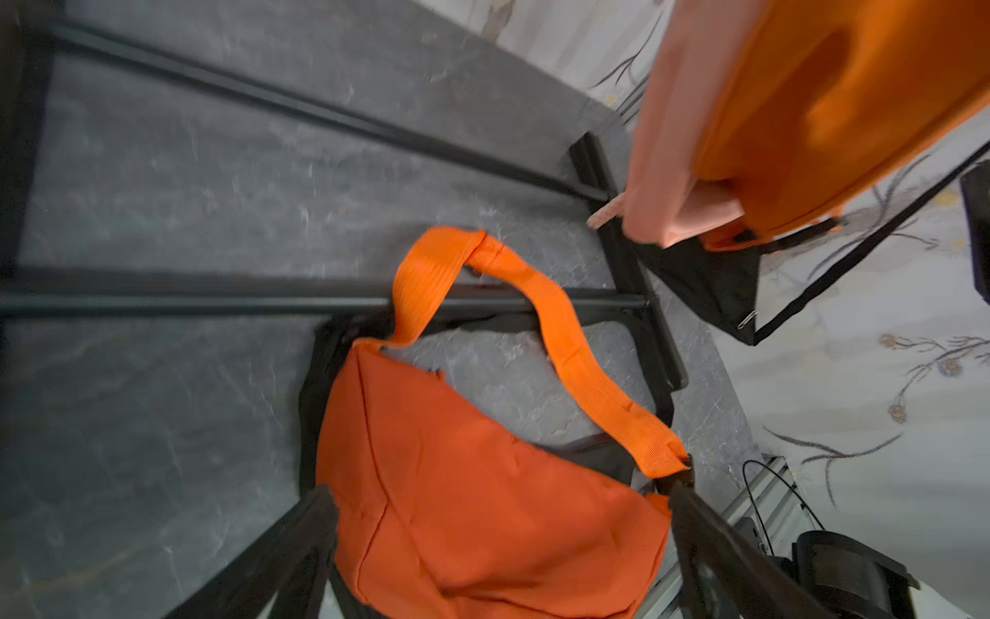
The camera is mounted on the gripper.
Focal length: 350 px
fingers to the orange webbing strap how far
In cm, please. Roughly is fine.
20cm.
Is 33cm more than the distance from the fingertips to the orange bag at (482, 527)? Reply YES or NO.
YES.
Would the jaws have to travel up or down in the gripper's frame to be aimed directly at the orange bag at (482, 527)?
Down.
